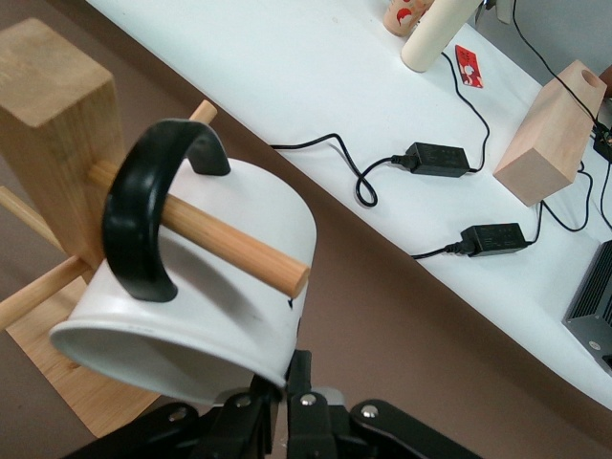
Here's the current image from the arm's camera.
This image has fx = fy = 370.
[INFO] the spot at column 461, row 87 distance from viewpoint: 78cm
[INFO] further back: the spot at column 428, row 85 or the cup at column 220, row 287: the spot at column 428, row 85
[INFO] the wooden peg at column 226, row 240 depth from viewpoint: 10cm
[INFO] estimated depth of the spot at column 156, row 426: 10cm
[INFO] more distant of the spot at column 1, row 178 / the spot at column 338, row 117: the spot at column 338, row 117
[INFO] range the spot at column 38, row 41 to the wooden peg at column 226, row 240: 7cm
